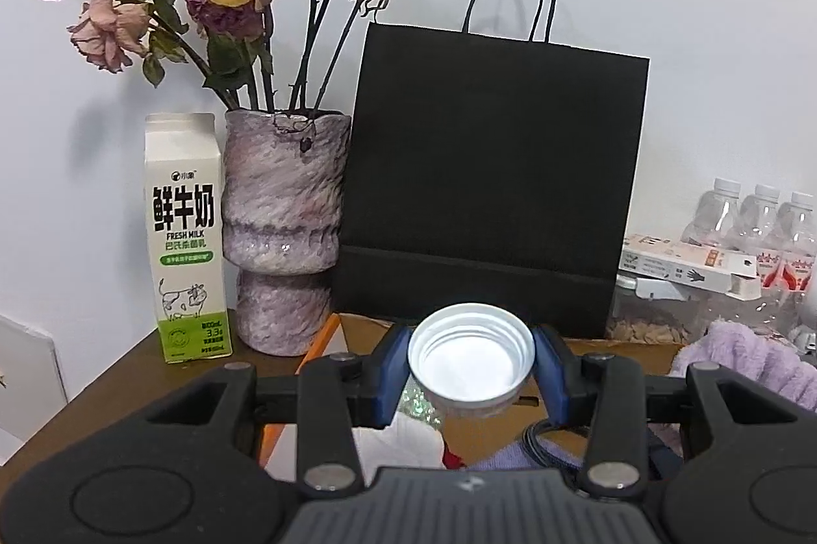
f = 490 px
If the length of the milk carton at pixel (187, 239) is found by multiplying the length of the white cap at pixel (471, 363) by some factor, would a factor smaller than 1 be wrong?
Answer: Yes
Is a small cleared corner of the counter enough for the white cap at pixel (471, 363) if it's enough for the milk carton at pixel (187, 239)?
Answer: Yes
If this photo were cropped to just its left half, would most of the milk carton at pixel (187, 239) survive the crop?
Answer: Yes
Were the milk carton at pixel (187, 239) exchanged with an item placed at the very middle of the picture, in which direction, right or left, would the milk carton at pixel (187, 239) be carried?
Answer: Right
